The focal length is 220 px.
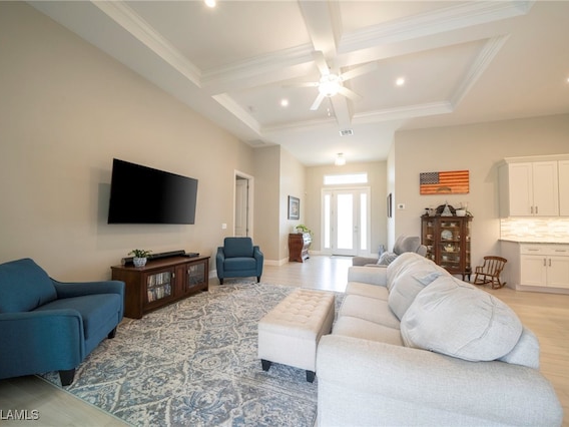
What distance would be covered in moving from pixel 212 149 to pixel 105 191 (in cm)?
224

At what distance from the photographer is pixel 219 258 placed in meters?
4.18

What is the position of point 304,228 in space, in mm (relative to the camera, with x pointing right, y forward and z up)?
(638, 7035, -453)

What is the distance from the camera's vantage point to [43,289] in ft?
6.65

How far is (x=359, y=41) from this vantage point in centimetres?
260

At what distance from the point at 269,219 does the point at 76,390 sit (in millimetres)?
4723

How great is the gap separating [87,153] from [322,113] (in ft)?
12.7

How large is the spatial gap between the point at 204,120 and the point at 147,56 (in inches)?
63.6

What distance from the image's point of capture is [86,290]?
7.30 ft

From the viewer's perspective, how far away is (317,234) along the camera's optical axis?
807 cm

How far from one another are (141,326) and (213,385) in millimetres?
1408

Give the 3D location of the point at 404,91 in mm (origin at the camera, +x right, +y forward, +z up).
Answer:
(2024, 3715, 2046)

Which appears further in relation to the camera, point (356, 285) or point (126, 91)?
point (126, 91)

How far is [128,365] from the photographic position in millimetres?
1872

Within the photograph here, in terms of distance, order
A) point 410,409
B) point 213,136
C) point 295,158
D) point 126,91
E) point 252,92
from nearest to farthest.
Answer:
point 410,409, point 126,91, point 252,92, point 213,136, point 295,158

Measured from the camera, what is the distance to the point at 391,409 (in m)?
0.95

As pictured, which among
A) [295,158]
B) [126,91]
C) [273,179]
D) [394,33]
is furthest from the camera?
[295,158]

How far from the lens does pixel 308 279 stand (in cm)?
459

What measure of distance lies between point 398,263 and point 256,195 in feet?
14.5

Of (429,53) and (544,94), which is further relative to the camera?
(544,94)

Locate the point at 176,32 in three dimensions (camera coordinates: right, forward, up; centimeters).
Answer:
(-127, 270, 214)

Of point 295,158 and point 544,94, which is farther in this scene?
point 295,158

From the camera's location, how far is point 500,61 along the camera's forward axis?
2.76 metres
